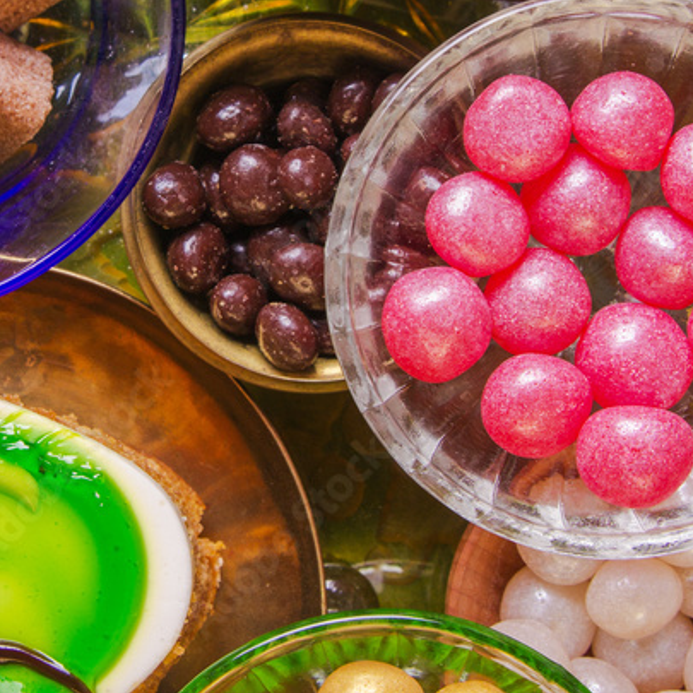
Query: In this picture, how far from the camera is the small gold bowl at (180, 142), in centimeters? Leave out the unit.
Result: 39.4
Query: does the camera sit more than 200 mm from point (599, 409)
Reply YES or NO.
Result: YES
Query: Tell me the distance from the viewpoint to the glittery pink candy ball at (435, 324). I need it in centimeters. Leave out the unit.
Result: 33.4
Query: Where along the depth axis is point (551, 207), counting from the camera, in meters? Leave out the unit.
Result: 0.345
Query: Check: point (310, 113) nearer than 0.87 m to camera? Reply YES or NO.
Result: YES
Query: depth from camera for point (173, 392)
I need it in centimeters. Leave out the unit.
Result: 39.9
